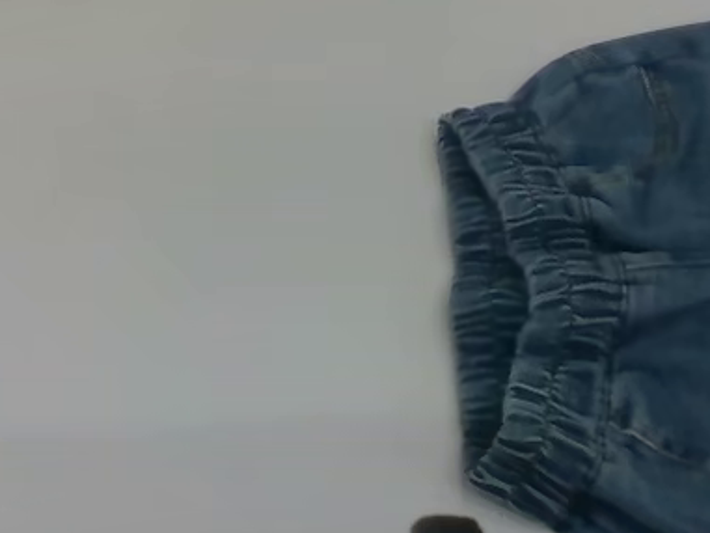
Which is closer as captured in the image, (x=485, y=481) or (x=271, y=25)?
(x=485, y=481)

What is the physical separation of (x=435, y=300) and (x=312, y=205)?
0.087m

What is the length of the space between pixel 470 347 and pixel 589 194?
0.351 ft

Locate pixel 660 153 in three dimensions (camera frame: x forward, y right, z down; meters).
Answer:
(0.593, 0.156, -0.057)

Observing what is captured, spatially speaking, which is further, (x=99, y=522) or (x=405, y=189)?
(x=405, y=189)

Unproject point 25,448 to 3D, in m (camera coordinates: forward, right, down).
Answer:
(0.495, -0.144, 0.080)

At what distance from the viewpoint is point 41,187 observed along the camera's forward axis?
0.596 m

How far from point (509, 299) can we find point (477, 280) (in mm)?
21

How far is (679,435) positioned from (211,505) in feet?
0.660

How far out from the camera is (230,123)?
629mm

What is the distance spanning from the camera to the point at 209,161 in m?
0.610

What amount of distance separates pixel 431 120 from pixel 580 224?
0.116 m

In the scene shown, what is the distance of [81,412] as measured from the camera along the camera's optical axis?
1.664ft

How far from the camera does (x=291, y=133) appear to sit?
2.048ft

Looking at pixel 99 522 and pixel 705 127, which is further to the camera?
pixel 705 127

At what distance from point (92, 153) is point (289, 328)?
15.9cm

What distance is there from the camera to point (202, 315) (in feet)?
1.782

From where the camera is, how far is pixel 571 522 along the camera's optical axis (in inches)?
18.37

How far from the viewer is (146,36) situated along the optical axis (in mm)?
675

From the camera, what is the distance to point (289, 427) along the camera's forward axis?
0.504m

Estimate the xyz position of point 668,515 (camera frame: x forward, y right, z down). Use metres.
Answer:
(0.463, 0.127, 0.102)
